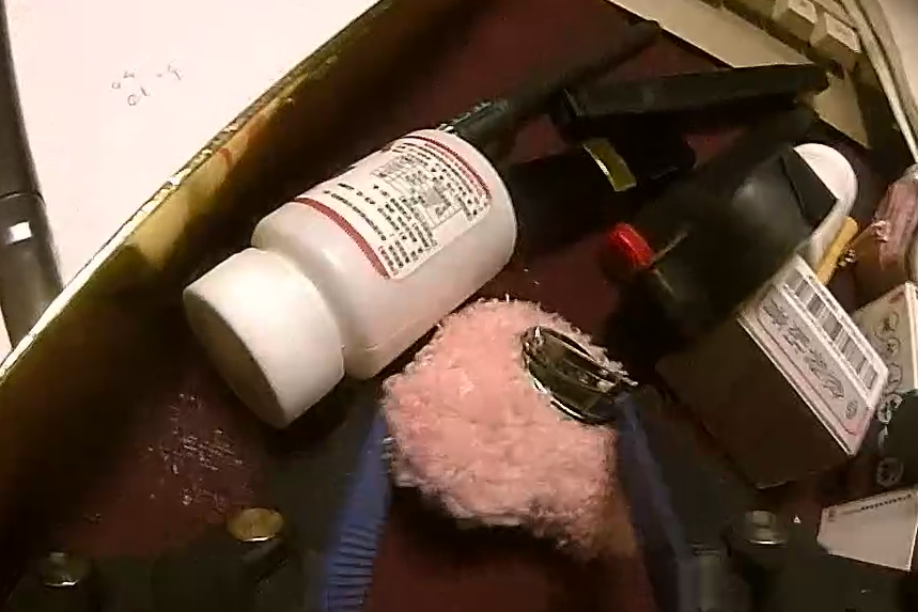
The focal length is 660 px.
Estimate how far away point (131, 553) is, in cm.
9.4
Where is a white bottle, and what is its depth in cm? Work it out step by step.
Pixel: (372, 255)
Edges: (302, 193), (410, 344)
Size in pixels = √((410 - 302)² + (344 - 193)²) = 186 px
True size ≈ 3.2 cm
Distance from the camera = focal length · true size / size in pixels = 660 · 3.2 / 186 = 11.4 cm
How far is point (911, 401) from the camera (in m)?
0.140
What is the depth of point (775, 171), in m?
0.135
